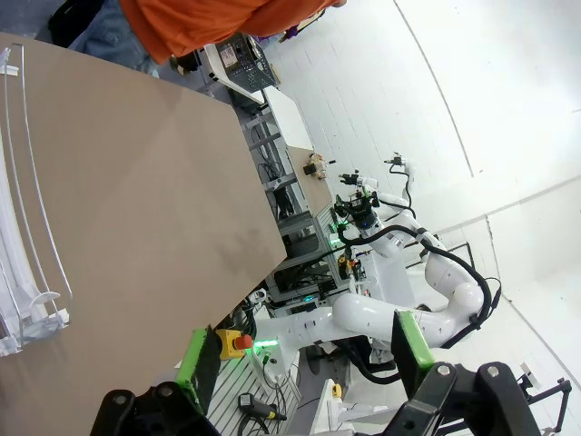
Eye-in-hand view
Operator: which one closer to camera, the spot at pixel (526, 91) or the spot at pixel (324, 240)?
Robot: the spot at pixel (324, 240)
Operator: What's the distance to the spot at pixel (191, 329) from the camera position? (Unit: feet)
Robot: approximately 1.9 ft
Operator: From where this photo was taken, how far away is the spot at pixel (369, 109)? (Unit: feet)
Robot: approximately 13.2 ft
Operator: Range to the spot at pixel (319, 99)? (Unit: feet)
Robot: approximately 13.8 ft
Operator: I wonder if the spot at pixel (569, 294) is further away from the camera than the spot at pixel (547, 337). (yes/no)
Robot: yes
